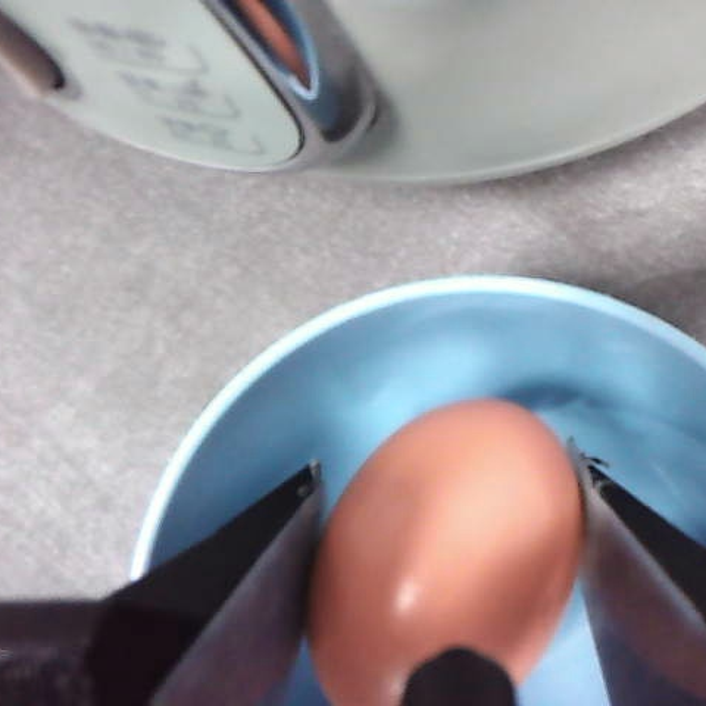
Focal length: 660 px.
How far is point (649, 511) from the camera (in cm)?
10.9
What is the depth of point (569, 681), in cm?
14.5
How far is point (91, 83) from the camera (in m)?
0.101
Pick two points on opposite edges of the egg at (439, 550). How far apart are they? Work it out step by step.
Real size ≈ 4.5 cm
Edge pixels: (312, 574), (581, 524)
Apparent size = √((581 − 312)² + (574 − 524)²) = 274 px
